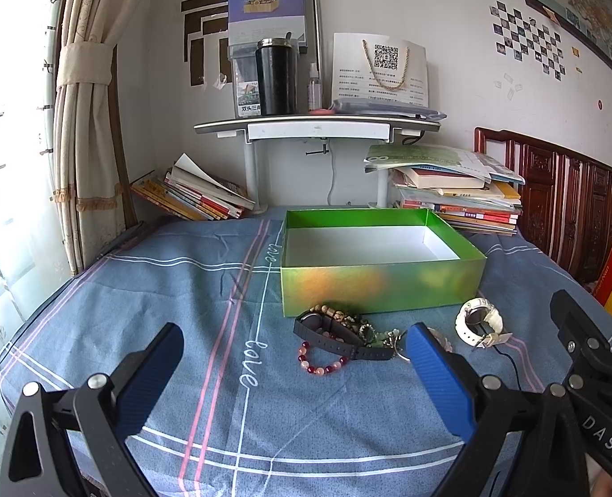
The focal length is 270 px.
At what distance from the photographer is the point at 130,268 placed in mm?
446

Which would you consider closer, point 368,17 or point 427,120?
point 427,120

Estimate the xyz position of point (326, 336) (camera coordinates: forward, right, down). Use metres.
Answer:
(0.276, 0.022, 0.091)

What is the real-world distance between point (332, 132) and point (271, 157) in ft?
1.10

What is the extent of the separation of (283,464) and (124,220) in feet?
2.07

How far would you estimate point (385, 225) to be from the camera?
50.3cm

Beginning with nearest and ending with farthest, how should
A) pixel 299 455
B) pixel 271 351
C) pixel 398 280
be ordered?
pixel 299 455 < pixel 271 351 < pixel 398 280

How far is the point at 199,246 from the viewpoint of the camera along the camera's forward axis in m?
0.53

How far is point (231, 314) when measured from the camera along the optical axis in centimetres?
34.5

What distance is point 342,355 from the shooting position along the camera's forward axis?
10.68 inches

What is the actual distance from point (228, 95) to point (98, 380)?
2.509 ft

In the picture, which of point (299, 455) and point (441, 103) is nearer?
point (299, 455)

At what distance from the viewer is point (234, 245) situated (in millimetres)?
533

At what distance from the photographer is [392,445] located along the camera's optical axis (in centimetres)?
17.8

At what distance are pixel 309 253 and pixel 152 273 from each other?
28.9cm

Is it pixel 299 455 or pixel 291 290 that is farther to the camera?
pixel 291 290

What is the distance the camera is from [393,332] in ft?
0.99

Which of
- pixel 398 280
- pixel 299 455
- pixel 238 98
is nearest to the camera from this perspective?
pixel 299 455

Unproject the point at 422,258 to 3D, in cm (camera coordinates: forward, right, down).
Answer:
(46.7, 21.2, 1.8)

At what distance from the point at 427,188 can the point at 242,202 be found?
0.42 meters

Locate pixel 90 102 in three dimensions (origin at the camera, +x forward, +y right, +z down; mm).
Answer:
(359, -425, -293)

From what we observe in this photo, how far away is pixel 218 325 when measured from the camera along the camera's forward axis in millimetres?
324

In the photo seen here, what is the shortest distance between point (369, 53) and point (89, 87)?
0.60 m
